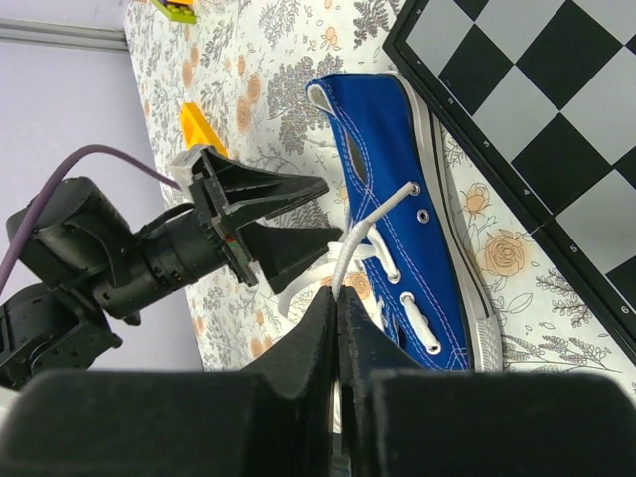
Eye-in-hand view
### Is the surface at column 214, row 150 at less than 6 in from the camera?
no

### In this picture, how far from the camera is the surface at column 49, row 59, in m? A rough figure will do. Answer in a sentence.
The distance from the camera to the surface at column 49, row 59 is 0.85 m.

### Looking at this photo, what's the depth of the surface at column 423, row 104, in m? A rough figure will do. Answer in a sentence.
Along the camera's viewing axis, the surface at column 423, row 104 is 0.27 m out.

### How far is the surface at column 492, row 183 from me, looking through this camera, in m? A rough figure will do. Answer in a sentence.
The camera sees the surface at column 492, row 183 at a depth of 0.23 m.

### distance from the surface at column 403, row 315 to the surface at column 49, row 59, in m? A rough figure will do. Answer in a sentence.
The direct distance between the surface at column 403, row 315 and the surface at column 49, row 59 works out to 0.91 m.

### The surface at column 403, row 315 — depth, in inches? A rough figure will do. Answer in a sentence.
The range from the camera to the surface at column 403, row 315 is 10 in.

